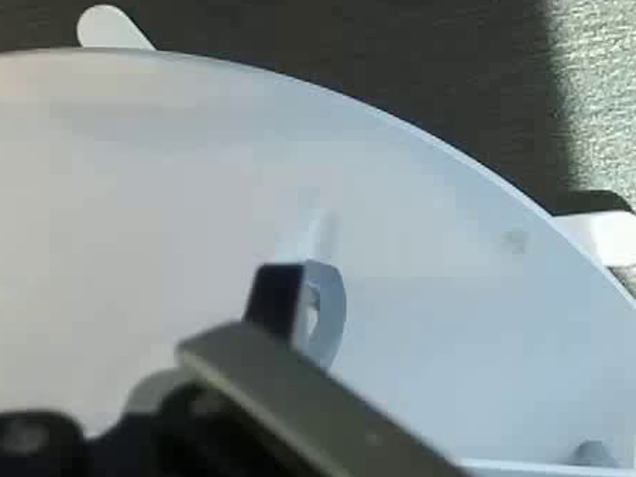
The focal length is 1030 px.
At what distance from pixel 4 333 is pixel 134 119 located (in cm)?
20.6

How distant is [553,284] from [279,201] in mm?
205

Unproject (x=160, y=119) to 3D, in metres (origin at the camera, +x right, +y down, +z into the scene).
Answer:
(-0.111, -0.085, 0.738)

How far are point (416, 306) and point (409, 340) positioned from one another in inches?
1.12

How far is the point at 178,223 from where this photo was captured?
2.509 ft

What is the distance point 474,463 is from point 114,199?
32.0 cm

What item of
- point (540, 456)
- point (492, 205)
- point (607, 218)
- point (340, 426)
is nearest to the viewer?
point (340, 426)

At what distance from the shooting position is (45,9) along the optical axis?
150.1 cm

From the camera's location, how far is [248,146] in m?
0.74

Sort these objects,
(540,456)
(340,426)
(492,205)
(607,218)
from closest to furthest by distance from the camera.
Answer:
(340,426), (492,205), (540,456), (607,218)

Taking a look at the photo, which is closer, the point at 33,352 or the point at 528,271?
the point at 528,271

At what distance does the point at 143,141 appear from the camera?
746 millimetres

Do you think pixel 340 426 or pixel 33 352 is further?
pixel 33 352

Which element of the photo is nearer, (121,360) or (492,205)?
(492,205)

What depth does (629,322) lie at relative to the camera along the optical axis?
73.9cm

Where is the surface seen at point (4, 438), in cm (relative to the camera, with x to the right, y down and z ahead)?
(-3.0, 1.9, 10.4)

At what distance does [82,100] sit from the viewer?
74.3cm

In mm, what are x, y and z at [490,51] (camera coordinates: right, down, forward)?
(238, -258, 1400)

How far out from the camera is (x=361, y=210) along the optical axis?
740 millimetres

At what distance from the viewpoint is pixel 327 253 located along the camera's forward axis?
75.6cm

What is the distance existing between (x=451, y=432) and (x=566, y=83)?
741mm

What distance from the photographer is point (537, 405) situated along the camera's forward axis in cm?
77.5

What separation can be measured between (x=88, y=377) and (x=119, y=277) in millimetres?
89
